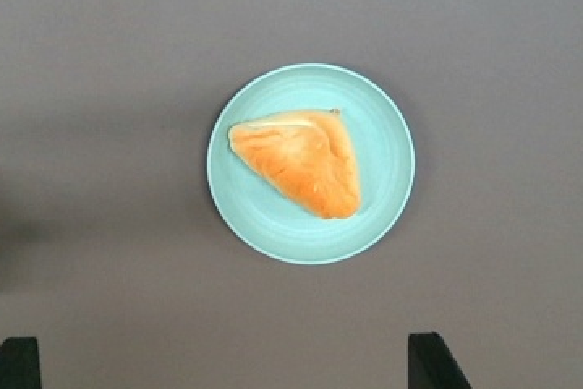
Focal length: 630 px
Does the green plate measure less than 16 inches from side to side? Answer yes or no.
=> Yes
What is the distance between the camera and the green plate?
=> Approx. 24.6 inches
